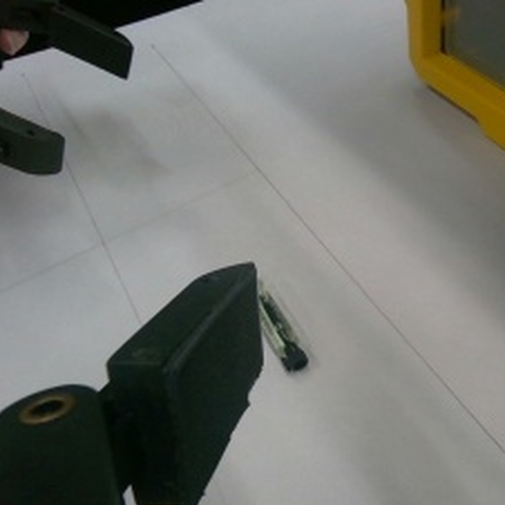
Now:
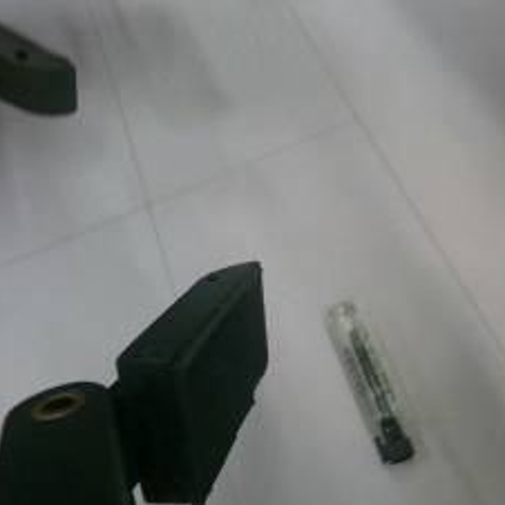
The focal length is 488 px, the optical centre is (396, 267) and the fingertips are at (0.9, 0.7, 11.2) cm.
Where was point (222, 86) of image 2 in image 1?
[157, 158]
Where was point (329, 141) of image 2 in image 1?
[239, 187]
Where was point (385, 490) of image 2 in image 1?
[290, 390]
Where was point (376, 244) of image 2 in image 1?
[277, 246]
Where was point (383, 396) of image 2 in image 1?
[283, 330]
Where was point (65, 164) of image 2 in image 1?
[35, 221]
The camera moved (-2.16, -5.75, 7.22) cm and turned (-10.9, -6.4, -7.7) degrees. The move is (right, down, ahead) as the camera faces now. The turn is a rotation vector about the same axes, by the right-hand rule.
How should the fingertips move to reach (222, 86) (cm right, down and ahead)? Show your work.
Match in image 1: (157, 158)
Lens distortion: small
Without the rotation = (157, 158) rotated by (10.9, 6.4, 7.7) degrees = (231, 34)
Disparity in y = 34 − 86 = -52 px
Pixels from centre = 34 − 267 = -233 px
Depth = (focal length × move down − pixels from centre × move ahead) ÷ disparity = (488 × (-5.75) − (-233) × 7.22) ÷ (-52) = (-2806 − (-1682.26)) ÷ (-52) = -1123.74 ÷ (-52) = 21.6 cm
Right of the camera = (x − centre x) × depth ÷ focal length = (222 − 396) × 21.6 ÷ 488 = -7.7 cm
Down from the camera = (y − centre y) × depth ÷ focal length = (86 − 267) × 21.6 ÷ 488 = -8.0 cm
Offset = (right, down, depth) − fingertips = (-7.7, -8.0, 21.6) − (0.9, 0.7, 11.2) = (-8.6, -8.7, 10.4) cm
Would closing now pinch that exact spot? no
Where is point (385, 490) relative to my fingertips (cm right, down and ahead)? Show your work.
Match in image 1: (290, 390)
Lens distortion: small
Without the rotation = (290, 390) rotated by (10.9, 6.4, 7.7) degrees = (339, 283)
Disparity in y = 283 − 490 = -207 px
Pixels from centre = 283 − 267 = 16 px
Depth = (focal length × move down − pixels from centre × move ahead) ÷ disparity = (488 × (-5.75) − 16 × 7.22) ÷ (-207) = (-2806 − 115.52) ÷ (-207) = -2921.52 ÷ (-207) = 14.1 cm
Right of the camera = (x − centre x) × depth ÷ focal length = (385 − 396) × 14.1 ÷ 488 = -0.3 cm
Down from the camera = (y − centre y) × depth ÷ focal length = (490 − 267) × 14.1 ÷ 488 = 6.4 cm
Offset = (right, down, depth) − fingertips = (-0.3, 6.4, 14.1) − (0.9, 0.7, 11.2) = (-1.2, 5.7, 2.9) cm
Would closing now pinch that exact spot? no
